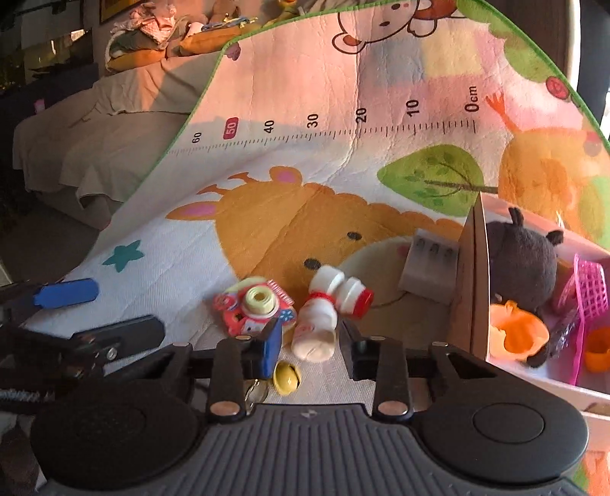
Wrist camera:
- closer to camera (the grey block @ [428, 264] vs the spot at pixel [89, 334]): the spot at pixel [89, 334]
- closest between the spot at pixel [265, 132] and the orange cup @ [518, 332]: the orange cup @ [518, 332]
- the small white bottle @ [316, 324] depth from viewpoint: 16.5 cm
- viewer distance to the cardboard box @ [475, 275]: 16.4 cm
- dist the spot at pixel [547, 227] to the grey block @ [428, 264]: 13.0 cm
